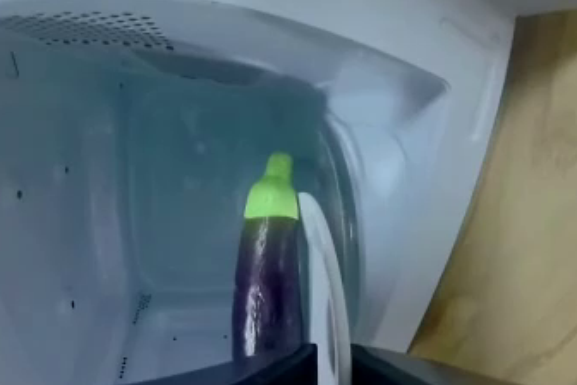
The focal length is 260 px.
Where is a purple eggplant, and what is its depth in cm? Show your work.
Position in the image: (268, 265)
Opposite edges: (237, 261), (304, 261)
Size in pixels = 304 - 237 = 67 px
Physical size ≈ 3.5 cm
Distance = focal length × physical size / size in pixels = 260 × 3.5 / 67 = 13.6 cm
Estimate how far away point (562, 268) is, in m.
0.080
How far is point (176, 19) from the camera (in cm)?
6.4
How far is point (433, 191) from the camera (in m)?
0.095
